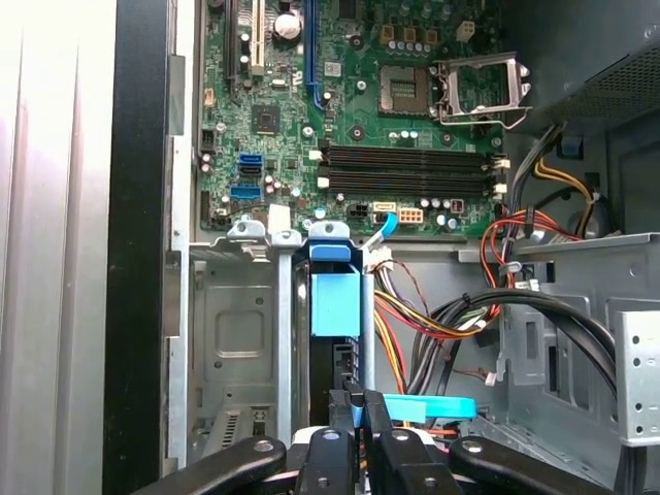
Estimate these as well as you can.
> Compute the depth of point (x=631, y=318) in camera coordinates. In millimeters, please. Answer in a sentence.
Relative to the camera, point (x=631, y=318) sits at a depth of 185 millimeters.
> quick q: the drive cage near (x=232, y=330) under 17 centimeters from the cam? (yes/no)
no
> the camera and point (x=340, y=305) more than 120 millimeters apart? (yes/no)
yes
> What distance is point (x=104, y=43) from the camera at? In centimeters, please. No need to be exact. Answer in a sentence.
Point (x=104, y=43) lies at roughly 32 centimeters from the camera.
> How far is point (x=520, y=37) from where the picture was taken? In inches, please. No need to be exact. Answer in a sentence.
Point (x=520, y=37) lies at roughly 13 inches from the camera.
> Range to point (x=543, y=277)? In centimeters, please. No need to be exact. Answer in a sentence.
The camera is separated from point (x=543, y=277) by 29 centimeters.
